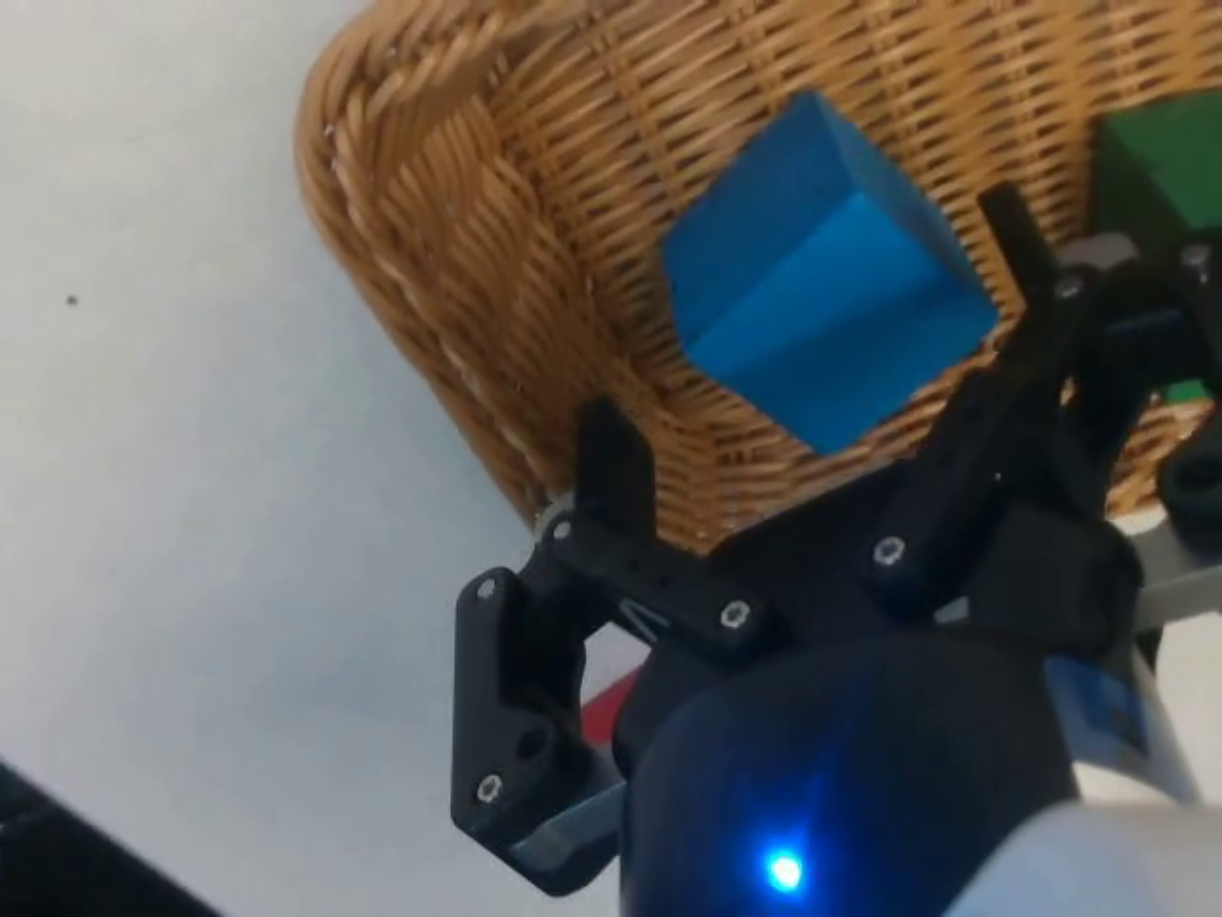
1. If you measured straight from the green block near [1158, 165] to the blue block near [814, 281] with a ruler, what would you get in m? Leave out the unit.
0.09
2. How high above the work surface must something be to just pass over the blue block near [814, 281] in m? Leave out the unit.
0.07
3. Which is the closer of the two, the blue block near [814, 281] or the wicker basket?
blue block
